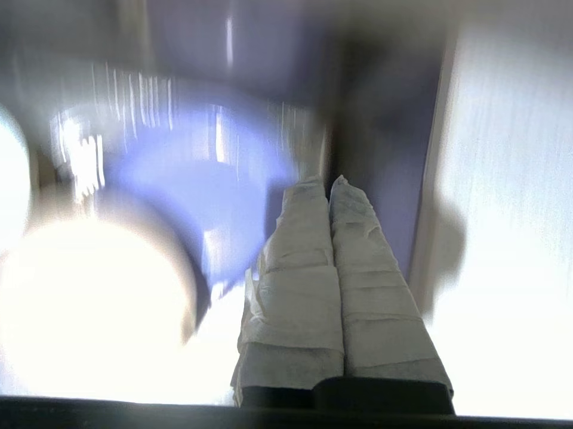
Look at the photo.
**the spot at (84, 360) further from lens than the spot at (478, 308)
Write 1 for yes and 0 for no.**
1

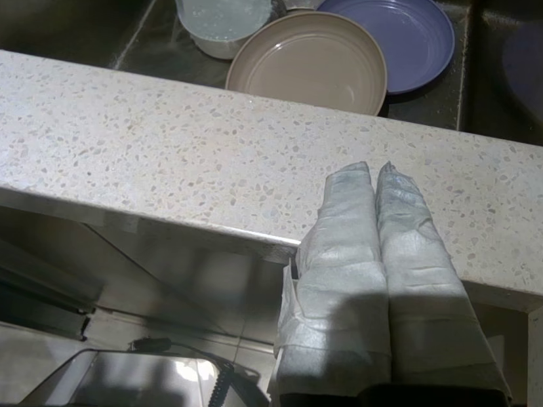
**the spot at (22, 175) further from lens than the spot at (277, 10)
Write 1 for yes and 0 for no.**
0

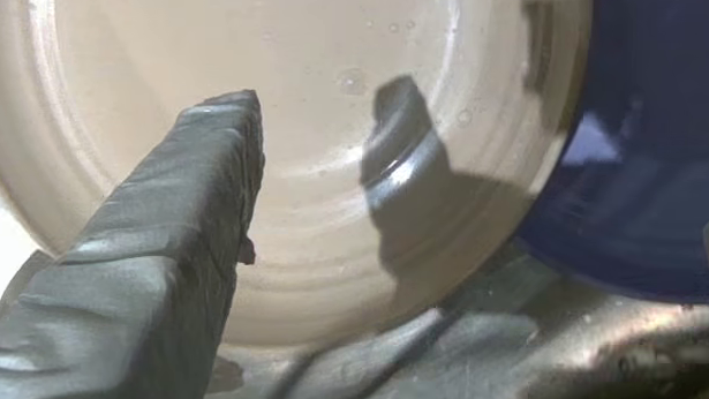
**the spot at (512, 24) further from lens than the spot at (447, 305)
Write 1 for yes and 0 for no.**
0

